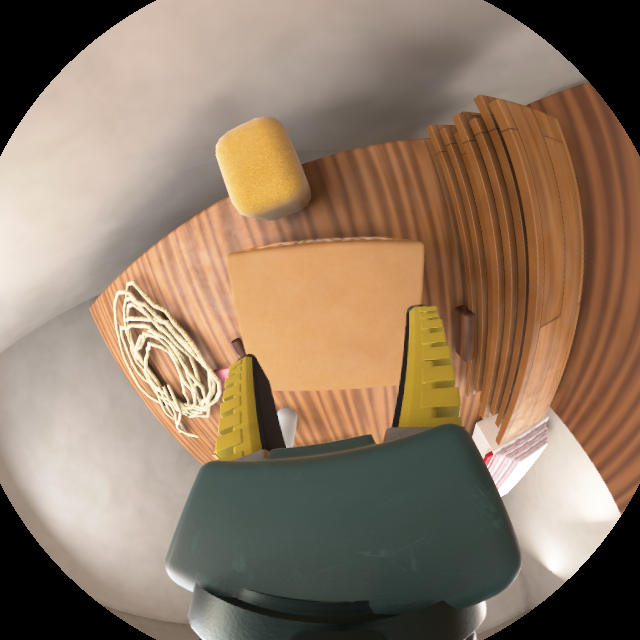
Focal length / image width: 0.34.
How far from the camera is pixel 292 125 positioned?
0.543 metres

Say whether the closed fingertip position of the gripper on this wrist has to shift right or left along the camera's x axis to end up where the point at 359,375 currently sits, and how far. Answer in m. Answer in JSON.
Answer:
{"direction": "right", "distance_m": 0.061}

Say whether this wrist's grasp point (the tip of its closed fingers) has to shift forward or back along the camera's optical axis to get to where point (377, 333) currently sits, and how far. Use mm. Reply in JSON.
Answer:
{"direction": "forward", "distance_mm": 196}

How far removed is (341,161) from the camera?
40.9cm

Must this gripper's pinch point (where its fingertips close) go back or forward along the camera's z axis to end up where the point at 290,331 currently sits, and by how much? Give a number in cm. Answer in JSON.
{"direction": "forward", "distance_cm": 20.0}

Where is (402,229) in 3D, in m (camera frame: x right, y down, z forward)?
(0.200, -0.219, 0.467)

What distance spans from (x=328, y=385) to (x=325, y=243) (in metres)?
0.243

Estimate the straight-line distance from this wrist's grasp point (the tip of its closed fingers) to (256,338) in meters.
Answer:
0.237

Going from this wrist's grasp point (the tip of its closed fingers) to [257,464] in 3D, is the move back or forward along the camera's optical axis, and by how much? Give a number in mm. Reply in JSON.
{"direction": "back", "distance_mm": 91}

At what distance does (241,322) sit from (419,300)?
28.5 cm

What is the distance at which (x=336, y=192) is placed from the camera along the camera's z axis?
0.441 metres

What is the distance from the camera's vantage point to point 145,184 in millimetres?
469

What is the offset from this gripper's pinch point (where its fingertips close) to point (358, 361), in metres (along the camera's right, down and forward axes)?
(0.057, 0.050, 0.218)

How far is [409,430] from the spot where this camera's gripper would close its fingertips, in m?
0.090

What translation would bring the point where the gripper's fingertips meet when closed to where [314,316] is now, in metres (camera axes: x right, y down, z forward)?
(-0.017, -0.025, 0.189)

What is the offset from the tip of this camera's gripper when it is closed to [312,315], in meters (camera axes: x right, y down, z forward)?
(-0.020, -0.027, 0.188)

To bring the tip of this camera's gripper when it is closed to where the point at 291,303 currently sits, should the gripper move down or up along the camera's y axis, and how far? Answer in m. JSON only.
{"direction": "up", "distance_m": 0.045}

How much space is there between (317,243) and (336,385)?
0.244 metres

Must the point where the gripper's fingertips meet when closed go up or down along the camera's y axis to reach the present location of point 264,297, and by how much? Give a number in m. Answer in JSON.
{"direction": "up", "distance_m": 0.054}

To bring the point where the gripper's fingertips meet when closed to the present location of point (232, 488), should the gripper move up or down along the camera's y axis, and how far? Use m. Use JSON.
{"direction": "down", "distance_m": 0.023}
